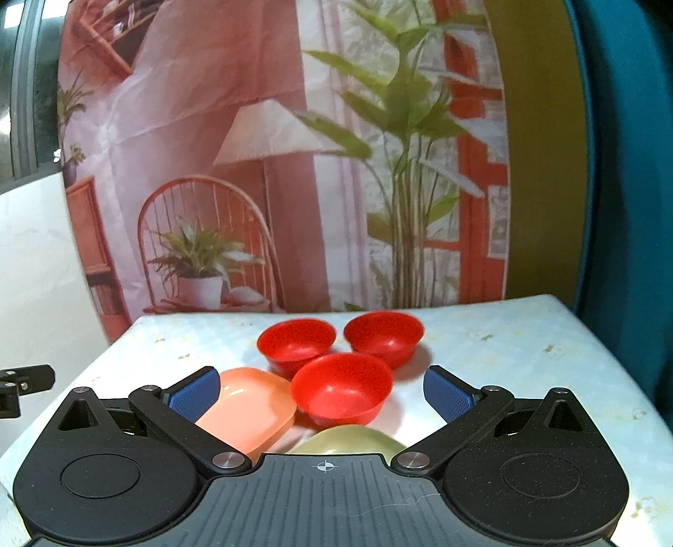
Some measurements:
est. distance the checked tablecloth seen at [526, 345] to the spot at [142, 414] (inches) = 20.7
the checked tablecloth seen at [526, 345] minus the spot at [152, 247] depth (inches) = -13.4
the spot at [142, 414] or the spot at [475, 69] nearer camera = spot at [142, 414]
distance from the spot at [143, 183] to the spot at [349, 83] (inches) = 22.2
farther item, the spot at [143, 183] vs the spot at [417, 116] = spot at [143, 183]
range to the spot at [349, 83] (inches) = 20.3
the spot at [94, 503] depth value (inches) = 1.4
